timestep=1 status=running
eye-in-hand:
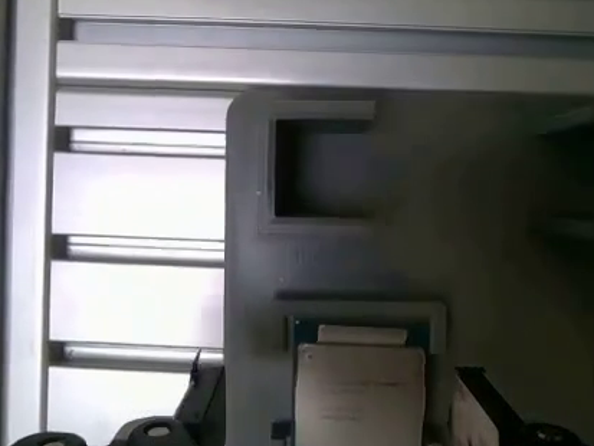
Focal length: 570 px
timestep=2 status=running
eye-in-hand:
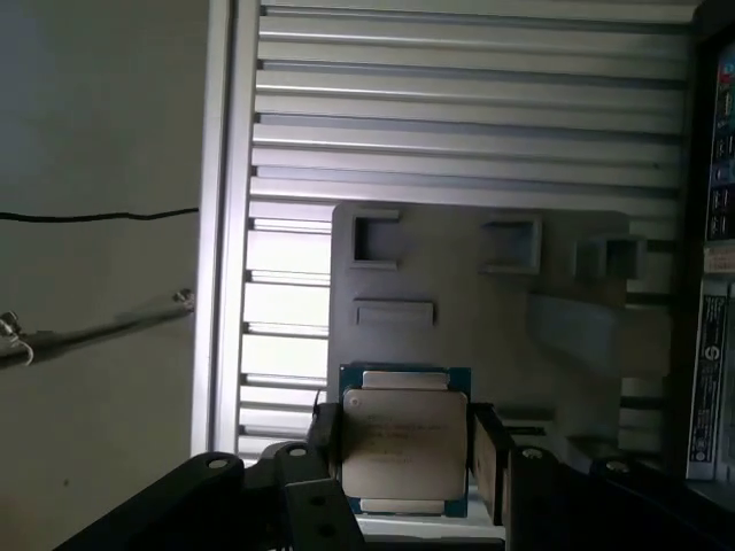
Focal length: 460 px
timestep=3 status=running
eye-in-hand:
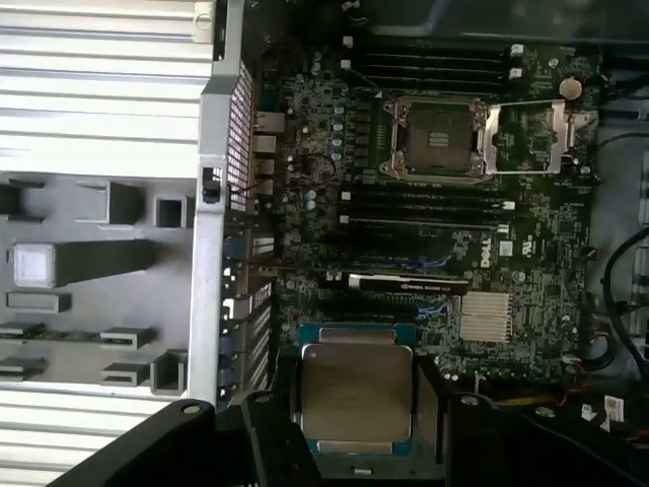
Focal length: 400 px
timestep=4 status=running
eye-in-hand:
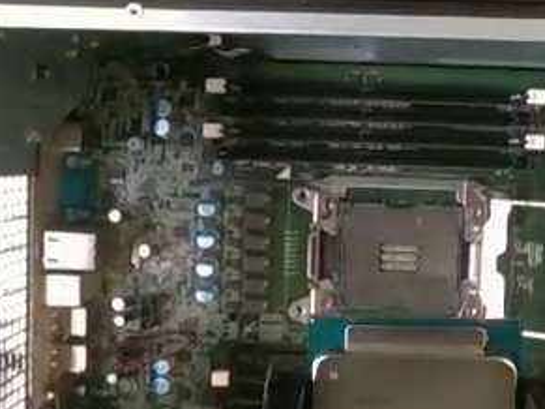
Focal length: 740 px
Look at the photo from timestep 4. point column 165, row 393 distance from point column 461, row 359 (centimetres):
24.5
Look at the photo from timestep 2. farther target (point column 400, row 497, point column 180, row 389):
point column 180, row 389
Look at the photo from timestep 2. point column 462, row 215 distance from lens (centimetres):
33.3
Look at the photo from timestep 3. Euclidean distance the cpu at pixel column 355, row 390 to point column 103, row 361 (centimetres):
34.1
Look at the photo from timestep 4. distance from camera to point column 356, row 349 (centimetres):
15.7
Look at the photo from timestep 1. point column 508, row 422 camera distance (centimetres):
11.7
